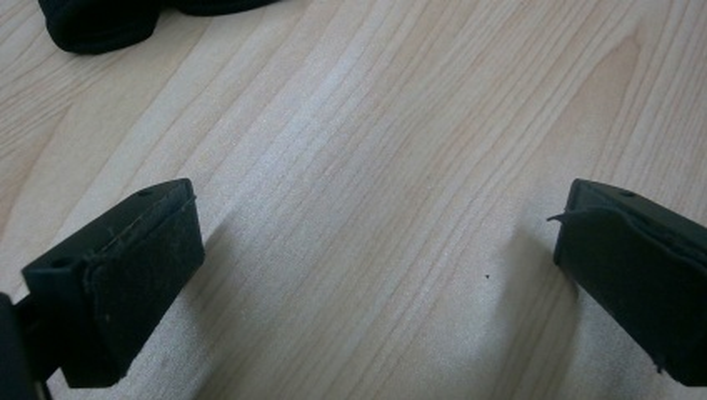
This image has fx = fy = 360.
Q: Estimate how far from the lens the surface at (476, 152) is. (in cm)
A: ~10.6 cm
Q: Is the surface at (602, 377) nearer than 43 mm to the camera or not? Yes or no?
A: no
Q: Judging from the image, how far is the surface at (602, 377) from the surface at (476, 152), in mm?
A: ~63 mm
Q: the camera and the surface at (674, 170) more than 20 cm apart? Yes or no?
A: no
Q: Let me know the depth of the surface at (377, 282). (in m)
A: ~0.091 m
